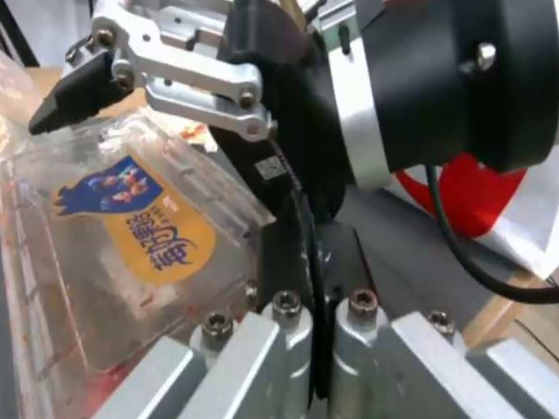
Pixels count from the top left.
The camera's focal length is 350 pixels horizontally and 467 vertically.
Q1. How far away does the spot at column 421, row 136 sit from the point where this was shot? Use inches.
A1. 4.7 inches

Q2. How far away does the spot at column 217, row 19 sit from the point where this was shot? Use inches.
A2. 5.1 inches

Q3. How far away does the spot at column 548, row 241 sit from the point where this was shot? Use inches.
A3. 9.6 inches

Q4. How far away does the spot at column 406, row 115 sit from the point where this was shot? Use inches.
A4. 4.6 inches

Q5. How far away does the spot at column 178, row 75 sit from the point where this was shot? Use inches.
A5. 4.2 inches

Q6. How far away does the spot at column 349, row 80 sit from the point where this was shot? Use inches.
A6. 4.6 inches

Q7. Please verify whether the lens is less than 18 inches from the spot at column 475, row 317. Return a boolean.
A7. true

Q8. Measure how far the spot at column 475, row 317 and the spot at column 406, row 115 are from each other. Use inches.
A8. 5.9 inches

